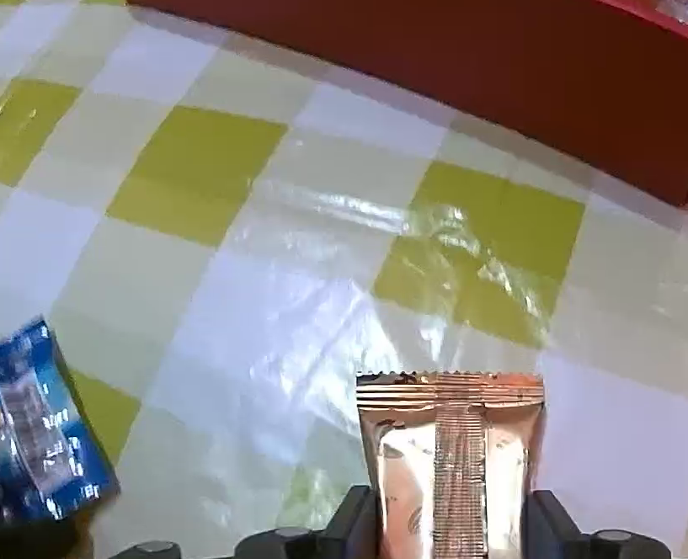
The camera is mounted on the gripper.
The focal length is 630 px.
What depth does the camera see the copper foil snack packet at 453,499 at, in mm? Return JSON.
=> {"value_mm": 133}
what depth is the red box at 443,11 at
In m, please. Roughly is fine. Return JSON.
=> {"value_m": 0.18}
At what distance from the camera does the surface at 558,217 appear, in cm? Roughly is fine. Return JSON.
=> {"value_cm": 19}
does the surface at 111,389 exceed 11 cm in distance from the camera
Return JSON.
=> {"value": true}
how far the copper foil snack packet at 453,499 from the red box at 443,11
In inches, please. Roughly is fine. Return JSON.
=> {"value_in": 6}
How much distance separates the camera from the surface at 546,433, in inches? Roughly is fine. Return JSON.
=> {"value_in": 6}
